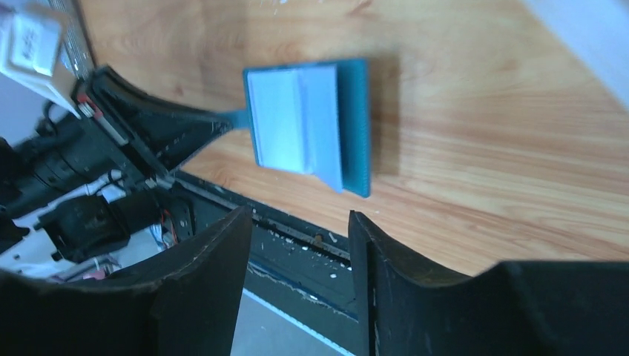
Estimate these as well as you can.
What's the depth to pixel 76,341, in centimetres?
4.5 cm
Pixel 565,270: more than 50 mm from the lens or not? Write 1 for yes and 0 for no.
0
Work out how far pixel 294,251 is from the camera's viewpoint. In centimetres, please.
37.2 cm
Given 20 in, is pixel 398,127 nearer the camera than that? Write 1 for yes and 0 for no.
1
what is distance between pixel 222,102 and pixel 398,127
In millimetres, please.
206 mm
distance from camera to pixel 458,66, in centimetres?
21.0 cm
